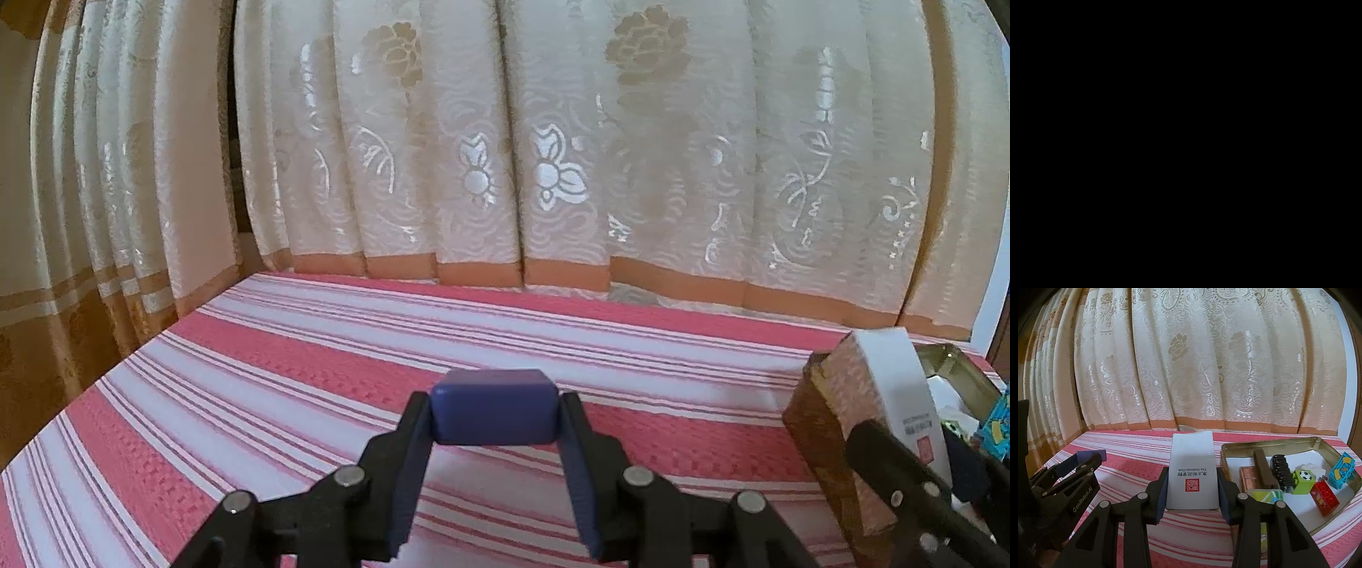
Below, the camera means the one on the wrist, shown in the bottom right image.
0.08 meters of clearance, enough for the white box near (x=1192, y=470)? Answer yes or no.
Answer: Yes.
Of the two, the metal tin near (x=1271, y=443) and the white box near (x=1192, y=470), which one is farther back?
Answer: The metal tin.
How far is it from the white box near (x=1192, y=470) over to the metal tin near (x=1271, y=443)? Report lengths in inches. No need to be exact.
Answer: About 9 inches.
